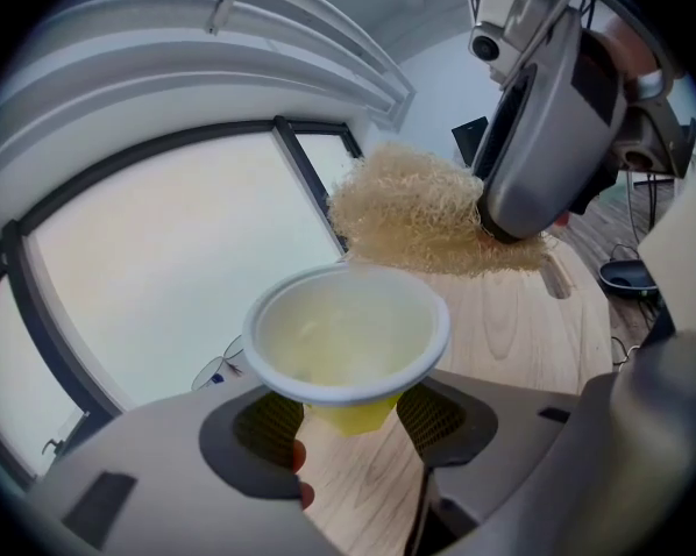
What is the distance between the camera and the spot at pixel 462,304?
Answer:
232 millimetres
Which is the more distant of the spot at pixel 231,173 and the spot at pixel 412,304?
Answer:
The spot at pixel 231,173
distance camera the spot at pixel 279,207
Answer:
1048 millimetres
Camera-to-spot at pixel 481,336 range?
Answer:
173 millimetres
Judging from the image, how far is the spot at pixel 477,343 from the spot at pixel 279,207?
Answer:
1182 millimetres
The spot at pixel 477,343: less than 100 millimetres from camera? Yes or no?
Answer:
No
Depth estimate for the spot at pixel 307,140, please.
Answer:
1269 millimetres
